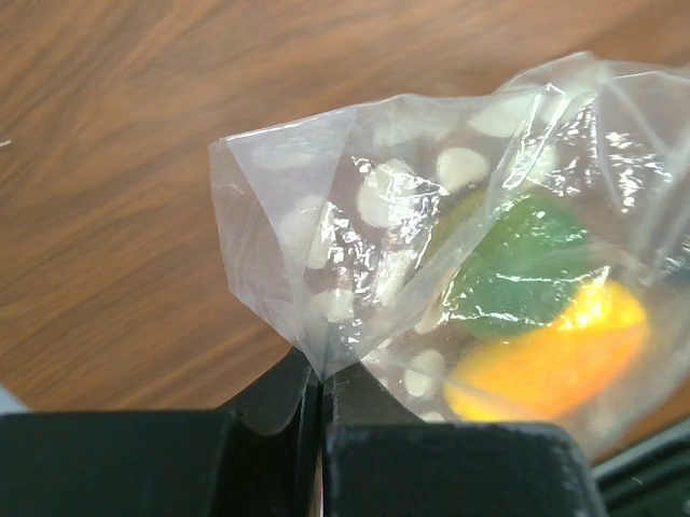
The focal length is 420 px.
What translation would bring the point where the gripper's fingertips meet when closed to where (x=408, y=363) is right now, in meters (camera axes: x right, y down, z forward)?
(0.039, 0.031, 0.081)

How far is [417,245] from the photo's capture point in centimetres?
21.7

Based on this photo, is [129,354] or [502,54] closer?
[502,54]

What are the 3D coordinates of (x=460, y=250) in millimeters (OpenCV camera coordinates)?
(57, -6, 219)

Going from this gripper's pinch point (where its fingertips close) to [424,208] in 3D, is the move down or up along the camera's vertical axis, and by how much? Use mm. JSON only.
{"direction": "up", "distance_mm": 52}

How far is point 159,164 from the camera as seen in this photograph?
20.7 centimetres

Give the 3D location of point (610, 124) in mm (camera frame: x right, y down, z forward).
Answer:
(138, -74, 222)

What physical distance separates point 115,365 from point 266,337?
0.292ft

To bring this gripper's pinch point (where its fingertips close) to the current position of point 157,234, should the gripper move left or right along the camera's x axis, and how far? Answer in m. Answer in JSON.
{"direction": "left", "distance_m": 0.094}

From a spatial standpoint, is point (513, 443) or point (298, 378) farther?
point (298, 378)

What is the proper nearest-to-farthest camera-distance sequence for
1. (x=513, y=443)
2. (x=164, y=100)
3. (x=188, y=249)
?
(x=513, y=443) → (x=164, y=100) → (x=188, y=249)

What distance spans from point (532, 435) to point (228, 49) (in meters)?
0.209

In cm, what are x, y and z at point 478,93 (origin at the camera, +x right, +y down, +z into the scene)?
(6.5, -8.7, 21.4)

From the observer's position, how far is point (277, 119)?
0.207 meters

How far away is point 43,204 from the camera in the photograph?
8.15 inches

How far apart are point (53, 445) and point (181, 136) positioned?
0.198 m

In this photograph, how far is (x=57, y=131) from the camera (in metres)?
0.197

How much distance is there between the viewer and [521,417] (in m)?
0.227

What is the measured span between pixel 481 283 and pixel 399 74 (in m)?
0.114

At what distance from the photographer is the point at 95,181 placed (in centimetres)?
20.7

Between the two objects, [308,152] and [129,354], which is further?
[129,354]

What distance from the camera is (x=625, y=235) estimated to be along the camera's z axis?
0.241 meters

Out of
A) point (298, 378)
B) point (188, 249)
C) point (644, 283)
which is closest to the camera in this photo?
point (298, 378)

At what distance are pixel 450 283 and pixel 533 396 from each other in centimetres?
7.6

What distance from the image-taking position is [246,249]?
0.735ft

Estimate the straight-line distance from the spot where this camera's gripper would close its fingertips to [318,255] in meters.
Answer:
0.075

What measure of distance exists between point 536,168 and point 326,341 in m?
0.165
